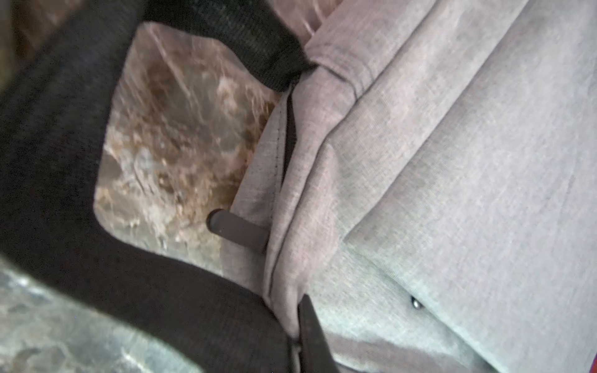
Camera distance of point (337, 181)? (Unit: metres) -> 0.096
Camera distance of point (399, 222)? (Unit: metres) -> 0.102
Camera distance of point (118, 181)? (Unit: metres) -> 0.096
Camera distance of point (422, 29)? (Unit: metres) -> 0.093
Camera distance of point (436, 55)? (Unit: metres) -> 0.097
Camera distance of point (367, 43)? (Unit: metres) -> 0.089
